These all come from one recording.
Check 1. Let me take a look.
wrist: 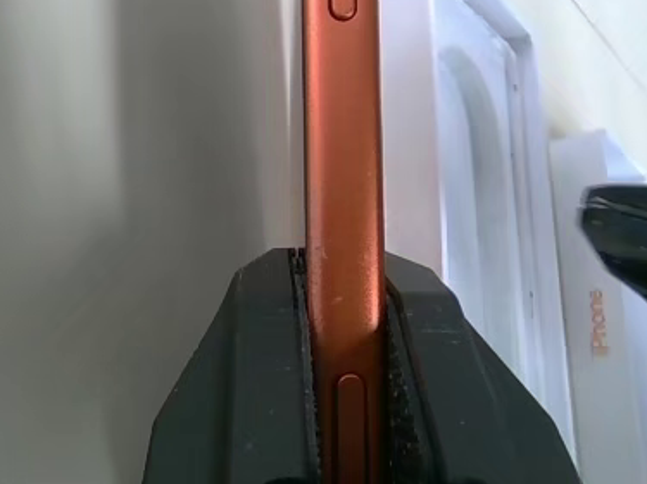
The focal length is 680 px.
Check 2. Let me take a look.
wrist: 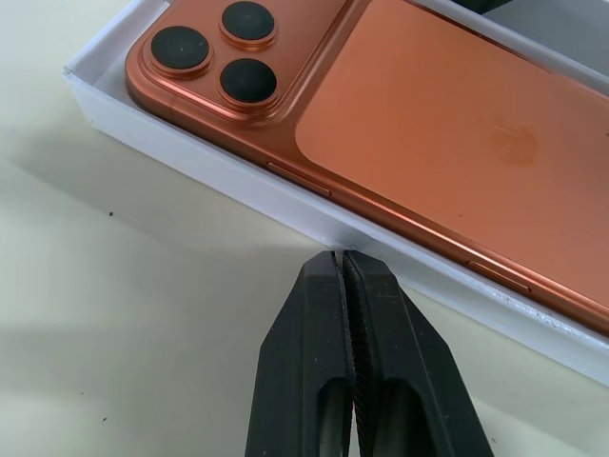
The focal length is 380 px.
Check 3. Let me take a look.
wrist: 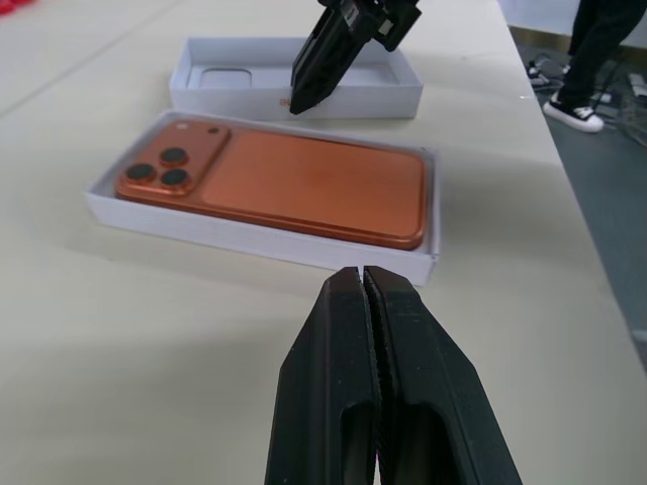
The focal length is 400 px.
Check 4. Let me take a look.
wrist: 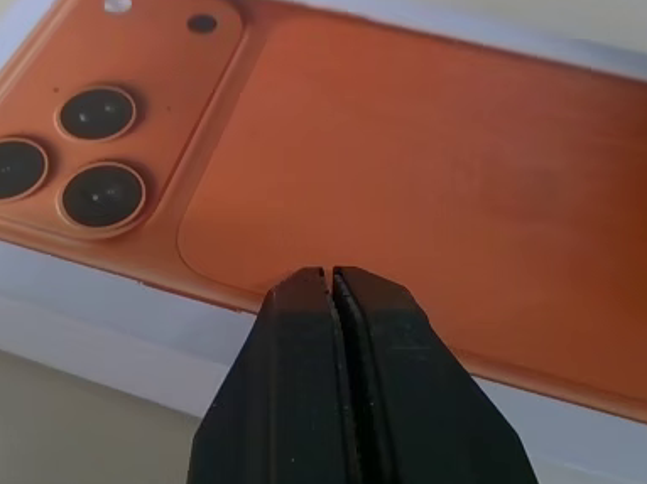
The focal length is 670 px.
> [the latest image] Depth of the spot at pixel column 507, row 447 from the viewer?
2.5 inches.
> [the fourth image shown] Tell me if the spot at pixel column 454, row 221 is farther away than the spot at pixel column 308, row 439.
Yes.
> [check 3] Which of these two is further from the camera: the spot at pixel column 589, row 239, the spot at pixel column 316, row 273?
The spot at pixel column 589, row 239.
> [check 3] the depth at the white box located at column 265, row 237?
7.3 inches.
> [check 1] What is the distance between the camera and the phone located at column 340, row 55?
3.1 inches.
